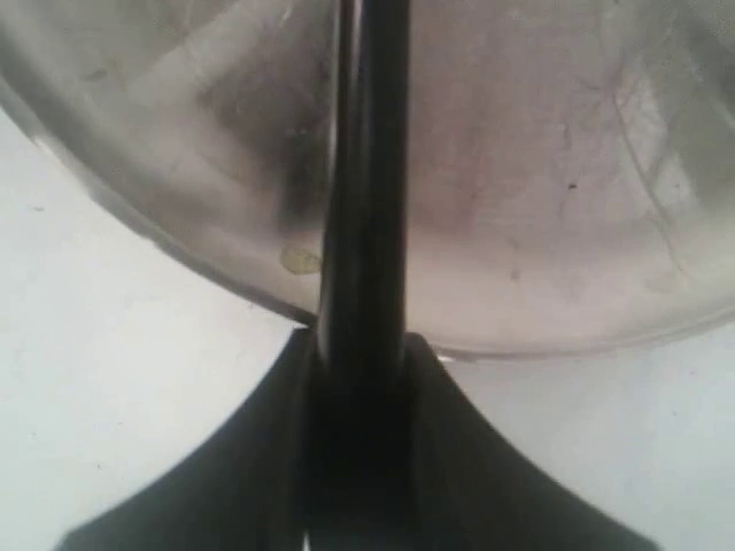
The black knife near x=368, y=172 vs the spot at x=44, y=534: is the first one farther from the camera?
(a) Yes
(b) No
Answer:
(b)
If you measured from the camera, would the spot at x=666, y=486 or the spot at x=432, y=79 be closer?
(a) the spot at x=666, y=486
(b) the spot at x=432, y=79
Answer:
(b)
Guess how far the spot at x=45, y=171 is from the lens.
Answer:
5 inches
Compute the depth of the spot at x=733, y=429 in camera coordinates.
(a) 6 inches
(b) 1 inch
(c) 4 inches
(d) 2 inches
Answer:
(a)
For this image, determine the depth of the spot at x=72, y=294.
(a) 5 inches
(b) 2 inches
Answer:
(a)
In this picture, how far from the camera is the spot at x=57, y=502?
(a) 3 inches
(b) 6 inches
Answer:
(b)
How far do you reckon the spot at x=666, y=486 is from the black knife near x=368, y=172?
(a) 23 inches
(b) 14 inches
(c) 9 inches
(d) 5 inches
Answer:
(d)
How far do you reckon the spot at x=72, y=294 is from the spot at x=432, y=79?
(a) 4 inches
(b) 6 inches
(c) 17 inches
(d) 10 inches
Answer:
(a)
